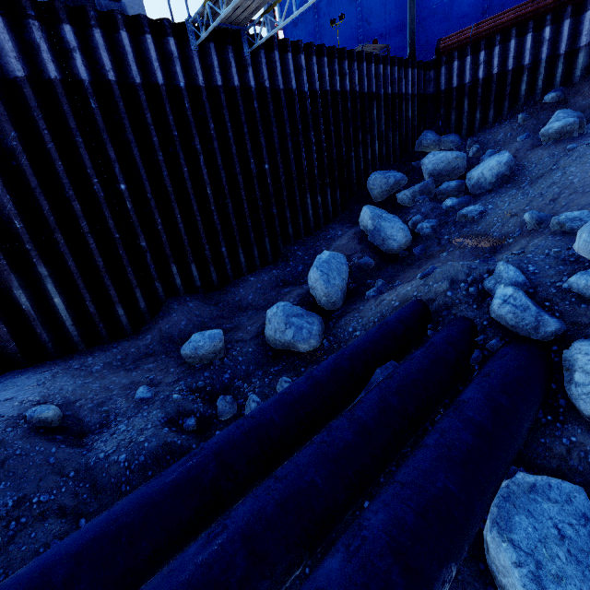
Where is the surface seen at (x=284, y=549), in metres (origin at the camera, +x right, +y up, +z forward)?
(-0.08, -1.92, 2.22)

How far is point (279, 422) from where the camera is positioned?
327 centimetres

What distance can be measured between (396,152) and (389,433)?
1282cm

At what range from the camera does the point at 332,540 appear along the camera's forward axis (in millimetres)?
3160

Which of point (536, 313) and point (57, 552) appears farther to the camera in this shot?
point (536, 313)

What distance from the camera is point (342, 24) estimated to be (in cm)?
2133

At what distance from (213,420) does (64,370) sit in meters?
3.43

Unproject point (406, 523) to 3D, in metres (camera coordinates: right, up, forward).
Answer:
(0.80, -1.65, 2.14)

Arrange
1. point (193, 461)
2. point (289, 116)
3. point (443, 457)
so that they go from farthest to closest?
point (289, 116), point (193, 461), point (443, 457)

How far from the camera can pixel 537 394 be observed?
3.22 meters

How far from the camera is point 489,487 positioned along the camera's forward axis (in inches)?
96.7

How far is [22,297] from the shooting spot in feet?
19.4

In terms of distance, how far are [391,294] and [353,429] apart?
3.85 metres

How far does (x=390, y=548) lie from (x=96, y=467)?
4.26 meters

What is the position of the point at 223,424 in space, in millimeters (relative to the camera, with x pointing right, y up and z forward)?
(-1215, -2202, 5016)

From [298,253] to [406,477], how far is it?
7760mm

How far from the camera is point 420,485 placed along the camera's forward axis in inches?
93.0

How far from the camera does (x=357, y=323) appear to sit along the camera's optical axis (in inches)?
246

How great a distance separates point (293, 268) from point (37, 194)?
6.18m

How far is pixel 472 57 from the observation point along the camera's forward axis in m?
11.9

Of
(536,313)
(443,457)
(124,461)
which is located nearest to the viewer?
(443,457)

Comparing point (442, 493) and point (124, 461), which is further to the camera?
point (124, 461)

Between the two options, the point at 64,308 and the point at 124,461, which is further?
the point at 64,308
